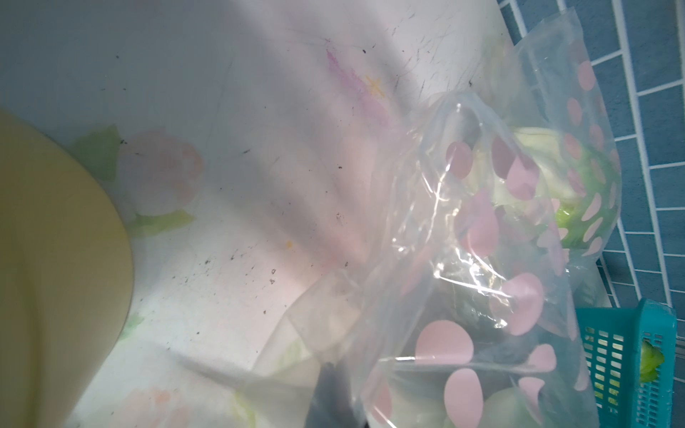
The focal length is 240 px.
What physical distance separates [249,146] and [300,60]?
0.240 feet

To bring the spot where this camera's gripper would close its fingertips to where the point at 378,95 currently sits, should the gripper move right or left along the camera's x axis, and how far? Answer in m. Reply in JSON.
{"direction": "right", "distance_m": 0.038}

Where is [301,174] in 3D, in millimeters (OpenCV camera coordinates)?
(-25, -37, 175)

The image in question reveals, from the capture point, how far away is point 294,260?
174 millimetres

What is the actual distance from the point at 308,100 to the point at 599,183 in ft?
0.89

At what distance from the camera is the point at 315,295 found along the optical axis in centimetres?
18.1

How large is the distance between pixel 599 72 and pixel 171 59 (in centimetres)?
46.6

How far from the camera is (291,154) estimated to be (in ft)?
0.56

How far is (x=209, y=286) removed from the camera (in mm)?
147

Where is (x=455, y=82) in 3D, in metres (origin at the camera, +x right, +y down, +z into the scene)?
(0.133, -0.150, 0.263)

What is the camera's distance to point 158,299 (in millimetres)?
134

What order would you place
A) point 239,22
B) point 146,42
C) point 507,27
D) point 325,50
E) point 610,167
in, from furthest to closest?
point 507,27 > point 610,167 > point 325,50 > point 239,22 > point 146,42

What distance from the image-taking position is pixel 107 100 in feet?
0.40

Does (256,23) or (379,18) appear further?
(379,18)

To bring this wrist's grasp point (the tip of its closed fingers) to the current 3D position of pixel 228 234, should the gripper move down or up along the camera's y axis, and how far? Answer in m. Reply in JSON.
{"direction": "up", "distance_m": 0.047}

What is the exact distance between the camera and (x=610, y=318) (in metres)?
0.31

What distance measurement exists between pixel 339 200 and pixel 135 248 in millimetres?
131

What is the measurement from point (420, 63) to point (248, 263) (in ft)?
0.77

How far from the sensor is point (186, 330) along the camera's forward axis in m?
0.14

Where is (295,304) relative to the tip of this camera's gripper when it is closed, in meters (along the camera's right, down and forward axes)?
(-0.029, 0.000, 0.079)

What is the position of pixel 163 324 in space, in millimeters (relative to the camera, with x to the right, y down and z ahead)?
(-97, 50, 136)

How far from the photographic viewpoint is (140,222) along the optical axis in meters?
0.13

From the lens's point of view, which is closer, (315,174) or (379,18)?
(315,174)

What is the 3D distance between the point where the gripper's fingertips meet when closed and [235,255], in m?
0.09

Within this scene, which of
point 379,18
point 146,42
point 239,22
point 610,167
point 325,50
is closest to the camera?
point 146,42

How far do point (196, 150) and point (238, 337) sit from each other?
0.11 meters
